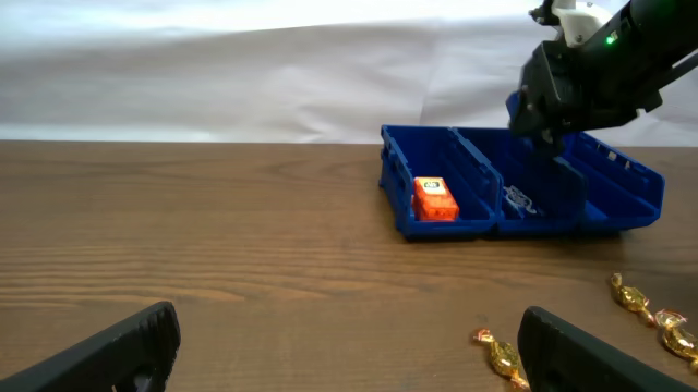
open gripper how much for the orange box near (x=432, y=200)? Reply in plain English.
The physical width of the orange box near (x=432, y=200) comes out to 45 millimeters.

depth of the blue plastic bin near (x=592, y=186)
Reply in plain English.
The blue plastic bin near (x=592, y=186) sits 478 millimeters from the camera.

